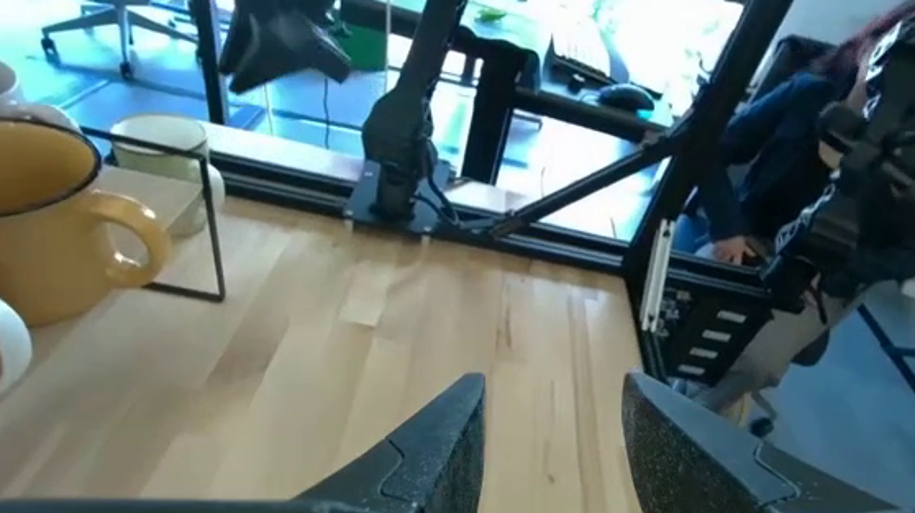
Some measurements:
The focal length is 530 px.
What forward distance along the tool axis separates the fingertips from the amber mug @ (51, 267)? 22.0cm.
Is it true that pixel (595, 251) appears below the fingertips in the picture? No.
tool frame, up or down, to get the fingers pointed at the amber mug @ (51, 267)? Down.
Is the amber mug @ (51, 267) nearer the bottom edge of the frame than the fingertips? No.
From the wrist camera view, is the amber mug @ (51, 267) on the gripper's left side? Yes.
